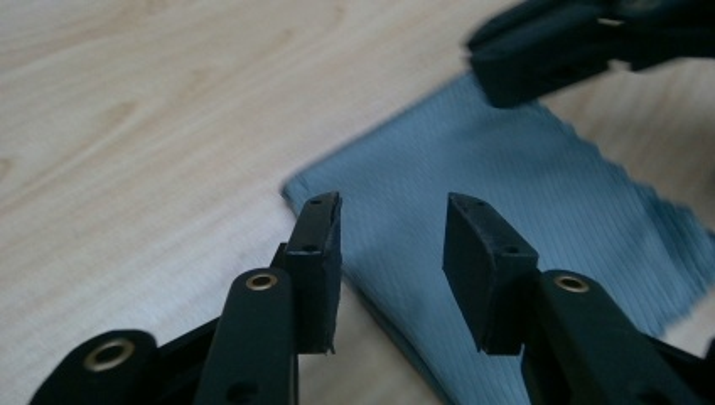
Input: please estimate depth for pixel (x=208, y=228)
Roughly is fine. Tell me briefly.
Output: Roughly 14 cm from the viewpoint.
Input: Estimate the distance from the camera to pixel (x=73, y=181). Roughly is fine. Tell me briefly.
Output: Around 14 cm.
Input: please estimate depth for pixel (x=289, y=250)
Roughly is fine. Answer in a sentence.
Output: It's 7 cm away.
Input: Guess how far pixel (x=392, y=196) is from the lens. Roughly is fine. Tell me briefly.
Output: 15 cm, roughly.
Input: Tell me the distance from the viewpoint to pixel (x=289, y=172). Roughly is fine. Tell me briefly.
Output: Looks like 15 cm.
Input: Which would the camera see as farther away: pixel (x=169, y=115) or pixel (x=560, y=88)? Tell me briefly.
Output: Probably pixel (x=169, y=115).
